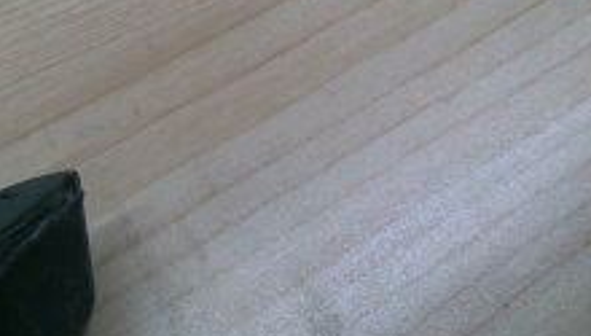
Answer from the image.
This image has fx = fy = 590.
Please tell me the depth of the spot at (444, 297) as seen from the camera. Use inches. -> Around 3.9 in.
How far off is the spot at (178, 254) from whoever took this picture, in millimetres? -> I'd estimate 104 mm.
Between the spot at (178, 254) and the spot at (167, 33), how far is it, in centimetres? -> Roughly 4.9 cm.
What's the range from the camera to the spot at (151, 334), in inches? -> The camera is 3.8 in from the spot at (151, 334).
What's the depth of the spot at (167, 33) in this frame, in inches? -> The spot at (167, 33) sits about 4.9 in away.
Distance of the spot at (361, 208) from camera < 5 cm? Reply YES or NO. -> NO.
